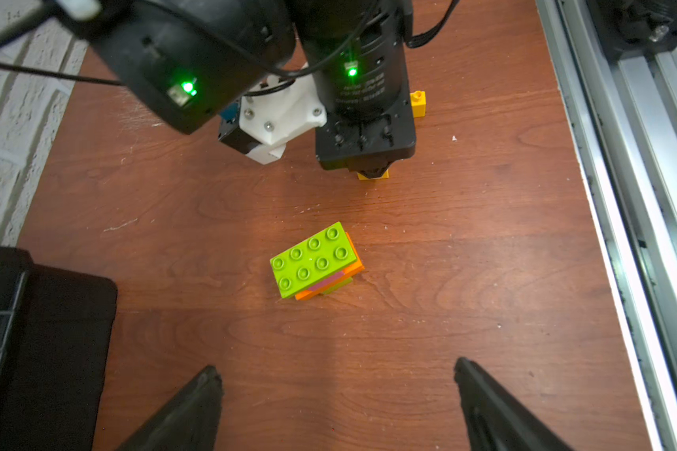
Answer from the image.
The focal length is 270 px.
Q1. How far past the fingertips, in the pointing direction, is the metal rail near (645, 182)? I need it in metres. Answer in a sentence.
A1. The forward distance from the fingertips along the tool axis to the metal rail near (645, 182) is 0.158 meters.

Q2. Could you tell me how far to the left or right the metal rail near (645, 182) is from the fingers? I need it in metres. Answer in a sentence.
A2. For the fingers to line up with the metal rail near (645, 182), the hand should shift 0.264 meters right.

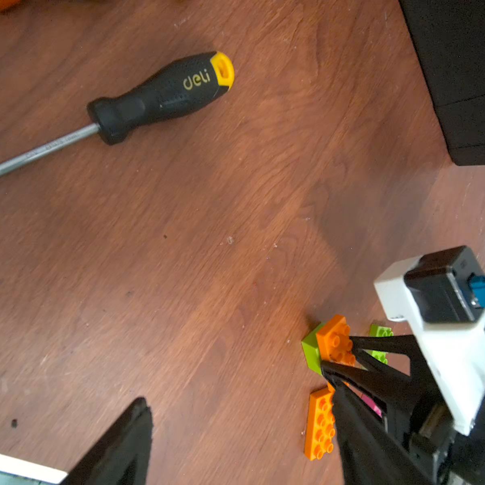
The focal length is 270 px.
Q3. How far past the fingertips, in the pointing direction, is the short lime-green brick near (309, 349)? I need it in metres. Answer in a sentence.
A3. The forward distance from the fingertips along the tool axis to the short lime-green brick near (309, 349) is 0.129 meters.

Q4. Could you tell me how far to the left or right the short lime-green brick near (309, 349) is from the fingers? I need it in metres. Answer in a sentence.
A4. For the fingers to line up with the short lime-green brick near (309, 349), the hand should shift 0.060 meters right.

